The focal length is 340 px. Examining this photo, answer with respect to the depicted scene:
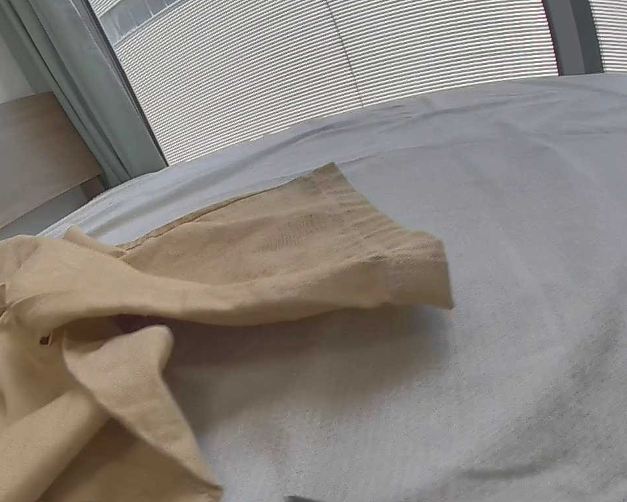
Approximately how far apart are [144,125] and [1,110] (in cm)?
50.7

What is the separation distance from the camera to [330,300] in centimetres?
10.5

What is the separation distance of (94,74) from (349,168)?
1122 millimetres

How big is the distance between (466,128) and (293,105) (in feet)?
2.77

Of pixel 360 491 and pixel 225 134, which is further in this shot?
pixel 225 134

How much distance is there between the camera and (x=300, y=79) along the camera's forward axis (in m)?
1.07

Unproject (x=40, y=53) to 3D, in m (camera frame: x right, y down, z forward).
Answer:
(-0.886, -0.791, 0.914)

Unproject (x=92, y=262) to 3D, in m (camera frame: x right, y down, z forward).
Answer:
(-0.116, 0.002, 0.155)

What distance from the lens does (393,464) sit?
2.83 inches

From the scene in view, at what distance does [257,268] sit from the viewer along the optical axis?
0.594ft

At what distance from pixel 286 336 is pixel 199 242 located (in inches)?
4.87

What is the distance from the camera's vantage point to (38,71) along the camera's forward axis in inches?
38.06

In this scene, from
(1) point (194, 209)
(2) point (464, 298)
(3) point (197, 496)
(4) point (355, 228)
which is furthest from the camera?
(1) point (194, 209)

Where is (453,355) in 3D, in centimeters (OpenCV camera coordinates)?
(4.3, 2.8, 10.0)

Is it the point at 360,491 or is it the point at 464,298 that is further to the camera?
the point at 464,298

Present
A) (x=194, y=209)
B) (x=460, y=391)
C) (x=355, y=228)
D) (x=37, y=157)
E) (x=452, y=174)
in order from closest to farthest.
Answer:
(x=460, y=391)
(x=355, y=228)
(x=452, y=174)
(x=194, y=209)
(x=37, y=157)

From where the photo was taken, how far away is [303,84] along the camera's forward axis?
3.527ft

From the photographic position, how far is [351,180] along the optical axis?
0.29m

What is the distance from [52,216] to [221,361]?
1.17m

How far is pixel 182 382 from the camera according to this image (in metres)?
0.11

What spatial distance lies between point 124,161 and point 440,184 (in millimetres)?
1209

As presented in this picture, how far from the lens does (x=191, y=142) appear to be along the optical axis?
3.907 feet

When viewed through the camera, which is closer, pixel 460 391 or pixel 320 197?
pixel 460 391
